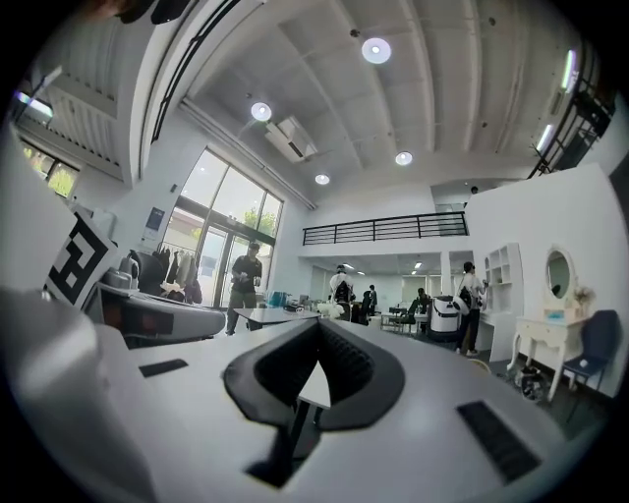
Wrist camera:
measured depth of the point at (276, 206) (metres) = 5.63
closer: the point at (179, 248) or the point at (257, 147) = point at (179, 248)
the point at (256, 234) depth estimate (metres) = 4.75
